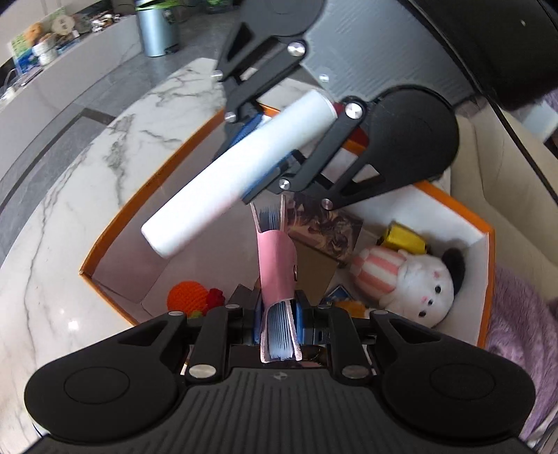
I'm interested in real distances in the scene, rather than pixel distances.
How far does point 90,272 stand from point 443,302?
1.012 feet

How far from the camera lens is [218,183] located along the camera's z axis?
14.5cm

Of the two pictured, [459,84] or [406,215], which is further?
[406,215]

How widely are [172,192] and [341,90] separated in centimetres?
18.0

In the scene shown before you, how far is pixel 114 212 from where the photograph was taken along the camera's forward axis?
0.902 feet

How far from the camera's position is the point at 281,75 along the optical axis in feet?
0.38

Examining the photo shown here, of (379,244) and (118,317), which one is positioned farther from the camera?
(379,244)

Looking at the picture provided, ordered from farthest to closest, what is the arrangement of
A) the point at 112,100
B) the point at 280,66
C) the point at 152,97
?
the point at 112,100 > the point at 152,97 > the point at 280,66

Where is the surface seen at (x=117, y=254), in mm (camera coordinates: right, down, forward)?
(-135, 18, 187)

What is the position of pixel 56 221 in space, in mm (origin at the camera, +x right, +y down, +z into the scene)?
(-307, -16, 261)

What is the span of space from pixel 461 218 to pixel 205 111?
0.38 m

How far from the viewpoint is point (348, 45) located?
8.7cm

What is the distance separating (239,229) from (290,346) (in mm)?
175

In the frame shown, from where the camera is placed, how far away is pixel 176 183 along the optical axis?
0.745ft

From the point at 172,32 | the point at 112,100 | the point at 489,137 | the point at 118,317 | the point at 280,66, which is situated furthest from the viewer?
the point at 172,32

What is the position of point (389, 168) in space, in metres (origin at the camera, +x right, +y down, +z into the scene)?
(0.057, -0.033, 0.123)

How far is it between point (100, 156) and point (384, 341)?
0.42 meters

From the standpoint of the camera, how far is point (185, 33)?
4.686 ft

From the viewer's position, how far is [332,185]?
6.16 inches

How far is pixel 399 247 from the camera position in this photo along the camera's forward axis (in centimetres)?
25.2

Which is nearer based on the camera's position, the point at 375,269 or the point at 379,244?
the point at 375,269

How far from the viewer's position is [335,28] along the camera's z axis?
8.3 cm
